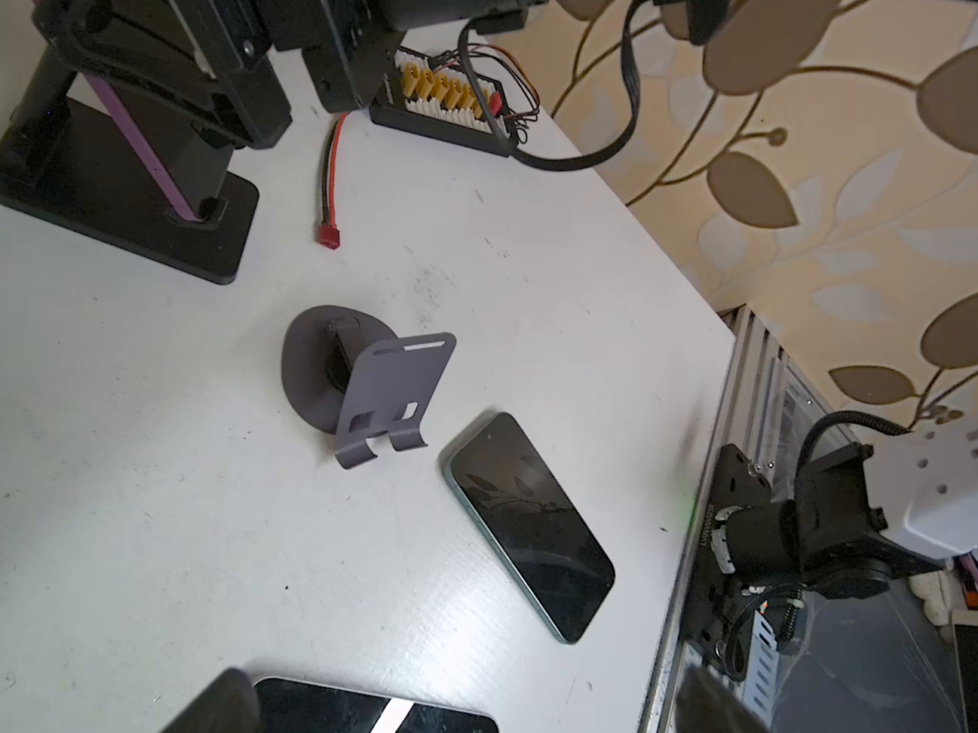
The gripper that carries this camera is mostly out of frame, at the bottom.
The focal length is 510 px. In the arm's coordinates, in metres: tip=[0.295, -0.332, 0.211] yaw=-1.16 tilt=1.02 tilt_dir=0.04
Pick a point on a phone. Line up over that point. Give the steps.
Phone: pixel (498, 474)
Going straight down, the gripper lands at: (264, 685)
Gap right in the image ≈ 0.132 m
Gap up in the image ≈ 0.118 m
Image right, in the arm's axes = (cos(yaw), sin(yaw)) = (cos(-1.16), sin(-1.16)) = (0.399, -0.917)
Image up, in the arm's axes = (-sin(yaw), cos(yaw)) = (0.917, 0.399)
Move = gap right · image right + gap up · image up = 0.132 · (0.399, -0.917) + 0.118 · (0.917, 0.399) = (0.161, -0.074) m
Goal = tip + move = (0.295, -0.332) + (0.161, -0.074) = (0.456, -0.406) m
Distance to move = √(0.161² + (-0.074)²) = 0.177 m
Lined up already (within 0.02 m)? 0.177 ≥ 0.02, so no
